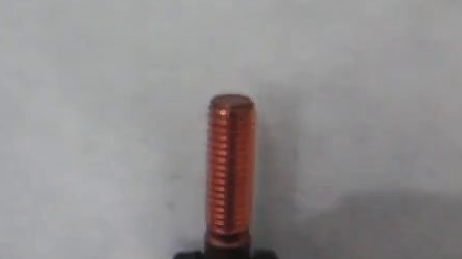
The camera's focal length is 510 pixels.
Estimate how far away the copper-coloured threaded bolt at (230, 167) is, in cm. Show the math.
True span ~ 3.0 cm
Endpoints: (228, 245), (233, 95)
Span in pixels = sqrt((233 - 228)**2 + (245 - 95)**2) = 150 px
Distance from the camera = focal length * true span / span in pixels = 510 * 3.0 / 150 = 10.2 cm
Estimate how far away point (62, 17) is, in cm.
11.7
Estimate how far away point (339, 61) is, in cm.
10.5
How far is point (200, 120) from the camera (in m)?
0.118
